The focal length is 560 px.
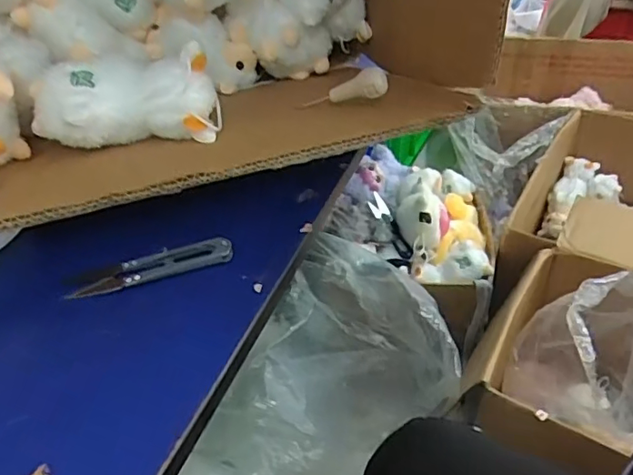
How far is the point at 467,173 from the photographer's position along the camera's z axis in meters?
0.97

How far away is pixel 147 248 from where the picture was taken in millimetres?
365

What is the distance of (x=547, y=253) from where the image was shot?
781 millimetres

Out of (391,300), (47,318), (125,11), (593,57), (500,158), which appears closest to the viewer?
(47,318)

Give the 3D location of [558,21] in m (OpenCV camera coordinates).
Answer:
(0.672, -0.599, 1.547)

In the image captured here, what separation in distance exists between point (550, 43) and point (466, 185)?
796 mm

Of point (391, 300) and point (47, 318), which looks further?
point (391, 300)

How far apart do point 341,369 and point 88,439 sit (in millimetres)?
483

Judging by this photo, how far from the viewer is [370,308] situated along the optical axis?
764 mm

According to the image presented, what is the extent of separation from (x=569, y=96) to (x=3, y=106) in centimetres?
153.2

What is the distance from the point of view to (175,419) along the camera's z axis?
14.49 inches

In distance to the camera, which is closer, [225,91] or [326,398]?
[225,91]

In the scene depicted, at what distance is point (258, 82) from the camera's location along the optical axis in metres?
0.56

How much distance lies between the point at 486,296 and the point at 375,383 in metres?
0.20

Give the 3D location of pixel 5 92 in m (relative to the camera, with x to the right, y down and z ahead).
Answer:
(-0.203, -0.095, 0.365)

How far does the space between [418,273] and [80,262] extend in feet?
1.77

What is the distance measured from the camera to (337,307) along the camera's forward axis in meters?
0.79

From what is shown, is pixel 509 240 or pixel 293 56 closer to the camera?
pixel 293 56

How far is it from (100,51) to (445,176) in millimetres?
626

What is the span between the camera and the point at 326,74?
0.58m

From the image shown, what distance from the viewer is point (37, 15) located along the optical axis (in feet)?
1.50

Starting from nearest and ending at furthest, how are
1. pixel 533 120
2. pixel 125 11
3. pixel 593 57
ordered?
1. pixel 125 11
2. pixel 533 120
3. pixel 593 57

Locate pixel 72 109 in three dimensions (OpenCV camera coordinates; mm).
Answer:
(-161, -84, 367)
